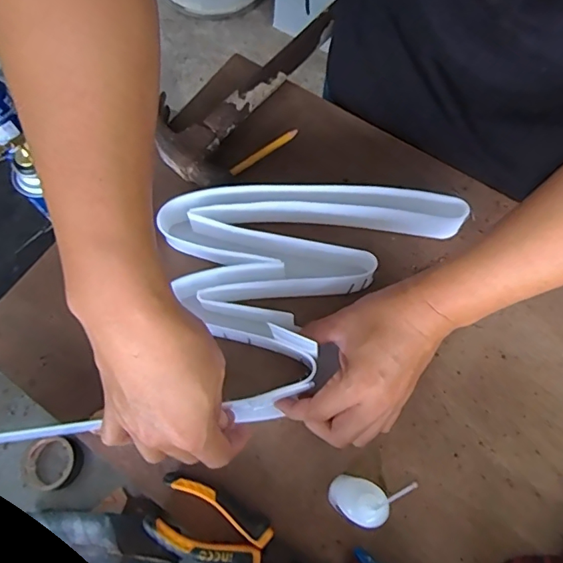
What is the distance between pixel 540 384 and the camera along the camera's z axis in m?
0.416

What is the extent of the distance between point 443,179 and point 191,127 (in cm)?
26.3

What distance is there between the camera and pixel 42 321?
0.453 m

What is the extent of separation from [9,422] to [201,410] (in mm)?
244

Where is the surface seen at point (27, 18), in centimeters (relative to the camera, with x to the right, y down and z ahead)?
(-12.6, -13.0, 24.1)

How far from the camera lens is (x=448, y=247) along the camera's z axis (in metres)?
0.469

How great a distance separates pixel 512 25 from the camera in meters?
0.274

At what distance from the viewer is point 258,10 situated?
5.203 feet

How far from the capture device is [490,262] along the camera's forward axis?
0.329 metres

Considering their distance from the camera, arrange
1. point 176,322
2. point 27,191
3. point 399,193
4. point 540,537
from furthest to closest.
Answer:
point 27,191 → point 399,193 → point 540,537 → point 176,322

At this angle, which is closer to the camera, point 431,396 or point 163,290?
point 163,290

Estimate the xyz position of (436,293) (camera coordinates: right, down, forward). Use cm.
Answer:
(11.4, 0.9, 35.6)

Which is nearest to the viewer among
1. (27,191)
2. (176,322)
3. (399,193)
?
(176,322)

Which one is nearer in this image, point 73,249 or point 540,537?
point 73,249

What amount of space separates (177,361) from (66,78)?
166 mm

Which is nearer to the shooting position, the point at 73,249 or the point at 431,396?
the point at 73,249

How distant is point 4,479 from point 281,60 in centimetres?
49.2

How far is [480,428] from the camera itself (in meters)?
0.408

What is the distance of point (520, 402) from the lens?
412mm

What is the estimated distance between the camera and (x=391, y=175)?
0.510 metres

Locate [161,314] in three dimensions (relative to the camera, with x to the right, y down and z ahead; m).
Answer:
(-0.070, 0.019, 0.285)

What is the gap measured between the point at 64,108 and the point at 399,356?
0.893 ft

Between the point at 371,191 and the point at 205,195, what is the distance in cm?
15.7
